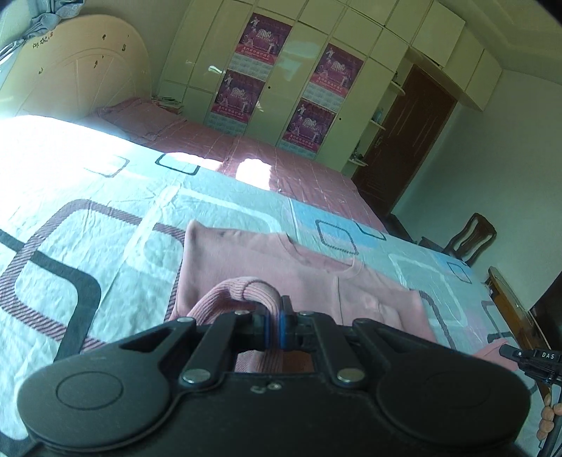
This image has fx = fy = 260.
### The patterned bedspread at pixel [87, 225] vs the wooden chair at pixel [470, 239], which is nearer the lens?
the patterned bedspread

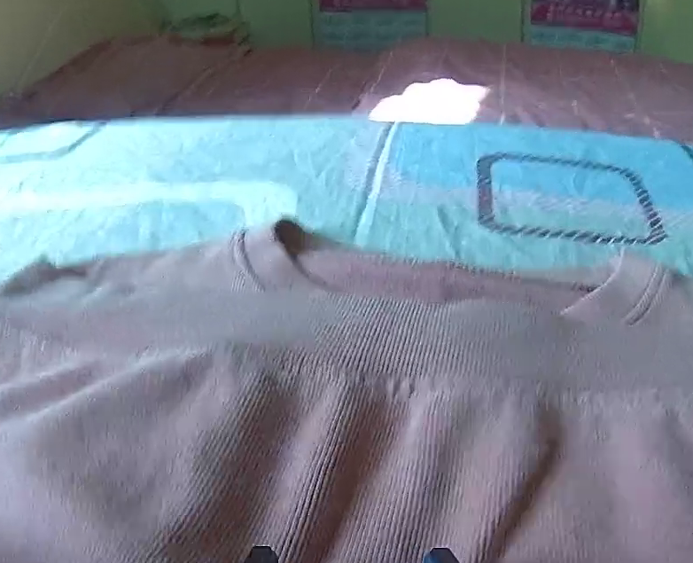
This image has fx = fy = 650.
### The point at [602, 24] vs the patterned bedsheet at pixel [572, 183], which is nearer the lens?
the patterned bedsheet at pixel [572, 183]

